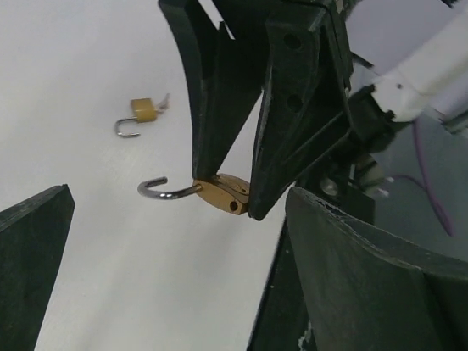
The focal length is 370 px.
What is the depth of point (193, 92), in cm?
21.7
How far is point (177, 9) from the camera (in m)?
0.182
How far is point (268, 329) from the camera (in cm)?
44.6
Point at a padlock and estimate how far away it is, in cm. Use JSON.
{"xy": [222, 192], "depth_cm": 22.0}
